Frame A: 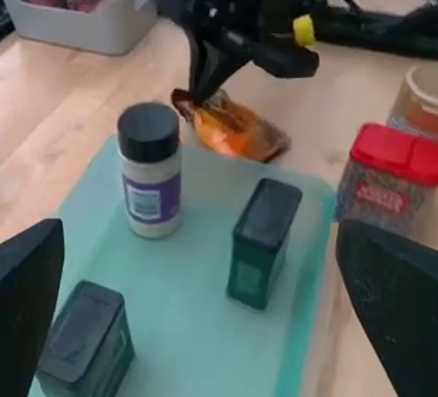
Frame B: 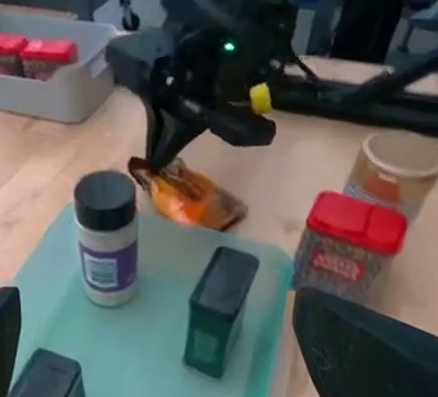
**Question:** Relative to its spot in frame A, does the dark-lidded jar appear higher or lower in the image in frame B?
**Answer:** lower

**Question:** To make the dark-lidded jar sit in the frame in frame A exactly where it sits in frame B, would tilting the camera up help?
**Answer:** yes

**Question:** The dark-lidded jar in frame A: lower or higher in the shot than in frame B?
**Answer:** higher

